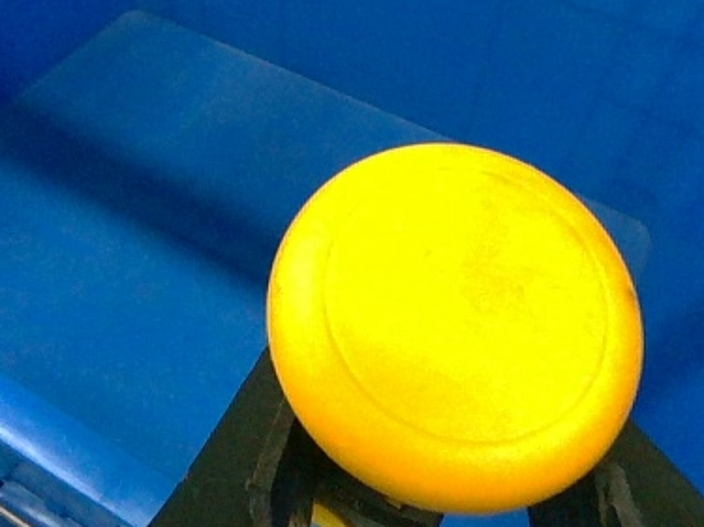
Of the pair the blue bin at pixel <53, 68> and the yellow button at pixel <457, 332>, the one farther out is the blue bin.
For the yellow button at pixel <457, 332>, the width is 36 mm.
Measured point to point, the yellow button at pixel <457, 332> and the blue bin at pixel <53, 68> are 491 mm apart.
